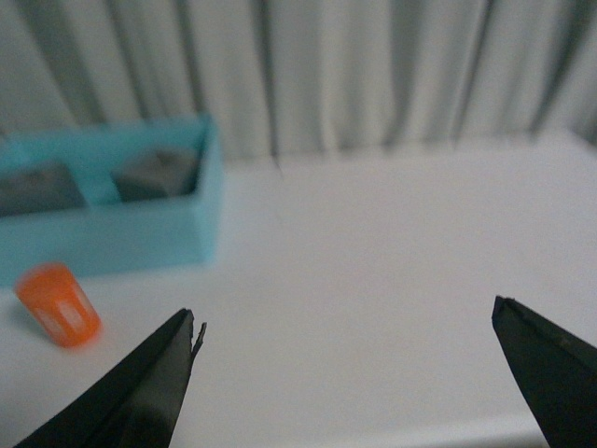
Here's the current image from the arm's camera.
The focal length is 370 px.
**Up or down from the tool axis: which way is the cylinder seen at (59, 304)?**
down

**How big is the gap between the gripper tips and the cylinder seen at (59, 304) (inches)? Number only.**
13.1

